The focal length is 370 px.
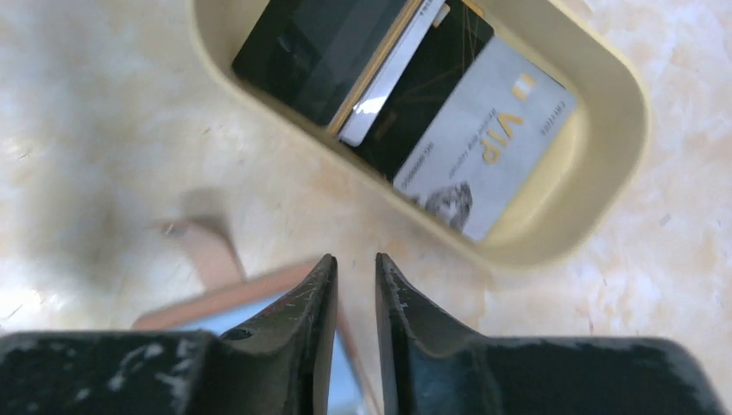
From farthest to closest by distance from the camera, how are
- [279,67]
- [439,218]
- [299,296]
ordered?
[439,218] → [279,67] → [299,296]

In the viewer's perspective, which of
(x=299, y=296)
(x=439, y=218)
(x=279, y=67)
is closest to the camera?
(x=299, y=296)

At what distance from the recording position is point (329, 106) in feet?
0.53

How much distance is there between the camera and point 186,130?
0.596 ft

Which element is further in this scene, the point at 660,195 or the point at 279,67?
the point at 660,195

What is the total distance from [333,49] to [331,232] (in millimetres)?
87

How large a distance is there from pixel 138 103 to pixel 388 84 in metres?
0.12

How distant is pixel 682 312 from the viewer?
0.703 feet

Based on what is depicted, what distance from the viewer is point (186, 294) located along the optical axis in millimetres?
193

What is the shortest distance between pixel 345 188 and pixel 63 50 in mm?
147

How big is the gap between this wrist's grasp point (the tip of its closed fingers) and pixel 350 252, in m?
0.05

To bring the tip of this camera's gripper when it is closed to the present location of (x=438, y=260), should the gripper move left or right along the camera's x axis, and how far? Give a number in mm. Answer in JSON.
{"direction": "right", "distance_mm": 42}

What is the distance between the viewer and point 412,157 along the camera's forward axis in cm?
17.9

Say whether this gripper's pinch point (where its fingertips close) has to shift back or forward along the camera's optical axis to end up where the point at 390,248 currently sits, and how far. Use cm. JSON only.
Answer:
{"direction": "forward", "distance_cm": 4.8}

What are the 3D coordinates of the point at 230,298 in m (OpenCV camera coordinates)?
(-0.069, 0.045, 0.191)

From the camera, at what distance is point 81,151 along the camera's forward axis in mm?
180

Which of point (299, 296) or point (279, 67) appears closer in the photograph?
point (299, 296)

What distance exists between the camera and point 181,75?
0.584 feet

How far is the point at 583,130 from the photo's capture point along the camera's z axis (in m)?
0.20

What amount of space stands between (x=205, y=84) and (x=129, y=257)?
9.5 centimetres

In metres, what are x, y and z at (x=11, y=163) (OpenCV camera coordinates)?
(-0.172, -0.022, 0.179)

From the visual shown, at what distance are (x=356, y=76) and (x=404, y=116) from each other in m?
0.03

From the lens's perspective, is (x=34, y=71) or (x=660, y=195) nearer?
(x=34, y=71)

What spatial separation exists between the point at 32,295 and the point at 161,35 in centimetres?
14.7

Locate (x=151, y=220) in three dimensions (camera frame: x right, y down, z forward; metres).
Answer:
(-0.108, 0.005, 0.187)

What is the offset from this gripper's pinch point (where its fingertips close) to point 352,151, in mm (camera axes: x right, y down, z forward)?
(-2, -48, 27)

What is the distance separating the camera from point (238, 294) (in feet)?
0.63
